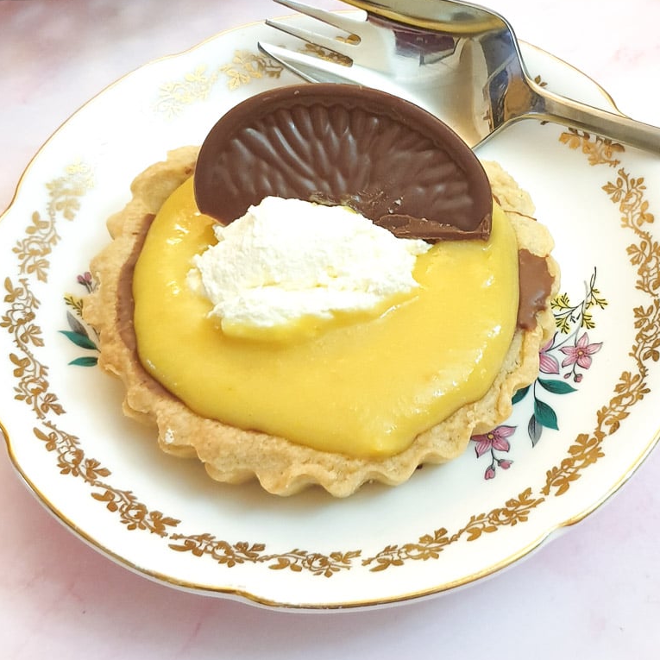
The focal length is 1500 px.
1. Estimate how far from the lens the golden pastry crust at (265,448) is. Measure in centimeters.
29.5 cm
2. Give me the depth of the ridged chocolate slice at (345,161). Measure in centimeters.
32.8 cm
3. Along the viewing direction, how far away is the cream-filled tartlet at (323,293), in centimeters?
30.5 cm
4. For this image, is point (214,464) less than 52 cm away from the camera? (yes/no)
yes
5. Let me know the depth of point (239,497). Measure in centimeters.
29.9 cm
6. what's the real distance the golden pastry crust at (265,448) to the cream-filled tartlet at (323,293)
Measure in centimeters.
3.3 cm
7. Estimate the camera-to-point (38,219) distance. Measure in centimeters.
33.8 cm
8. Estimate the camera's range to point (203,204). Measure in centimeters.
32.4 cm
